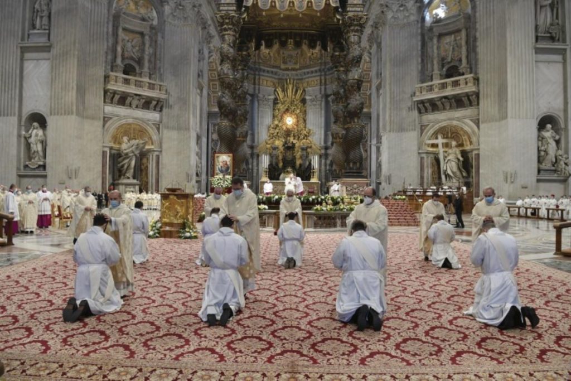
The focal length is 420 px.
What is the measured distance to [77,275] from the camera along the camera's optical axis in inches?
173

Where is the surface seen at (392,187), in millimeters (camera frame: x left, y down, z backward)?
(-6074, -190, -23781)

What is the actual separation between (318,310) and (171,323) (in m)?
1.59

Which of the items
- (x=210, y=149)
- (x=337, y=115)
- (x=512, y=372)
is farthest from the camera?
(x=210, y=149)

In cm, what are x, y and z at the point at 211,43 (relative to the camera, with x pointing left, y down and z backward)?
(506, -1005, -2866)

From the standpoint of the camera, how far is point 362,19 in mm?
12156

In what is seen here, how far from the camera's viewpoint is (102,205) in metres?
19.2

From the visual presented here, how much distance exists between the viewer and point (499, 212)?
643 centimetres

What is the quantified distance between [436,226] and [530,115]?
1516cm

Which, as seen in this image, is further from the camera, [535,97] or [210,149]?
[210,149]

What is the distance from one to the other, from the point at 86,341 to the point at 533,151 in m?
20.7

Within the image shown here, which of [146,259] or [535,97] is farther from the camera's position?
[535,97]

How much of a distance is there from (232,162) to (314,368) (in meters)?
10.4

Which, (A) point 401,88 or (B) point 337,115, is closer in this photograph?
(B) point 337,115

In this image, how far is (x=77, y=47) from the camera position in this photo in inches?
783

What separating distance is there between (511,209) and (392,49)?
36.4 ft

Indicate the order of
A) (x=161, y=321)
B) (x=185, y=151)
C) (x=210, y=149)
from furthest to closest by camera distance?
(x=210, y=149), (x=185, y=151), (x=161, y=321)

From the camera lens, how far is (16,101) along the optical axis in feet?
64.6

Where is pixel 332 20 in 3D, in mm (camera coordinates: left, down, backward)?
(-1548, -5654, -13898)

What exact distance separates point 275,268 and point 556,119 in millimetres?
18412

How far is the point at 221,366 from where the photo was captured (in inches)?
124

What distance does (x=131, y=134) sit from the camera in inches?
911

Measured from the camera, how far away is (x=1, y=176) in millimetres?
19625
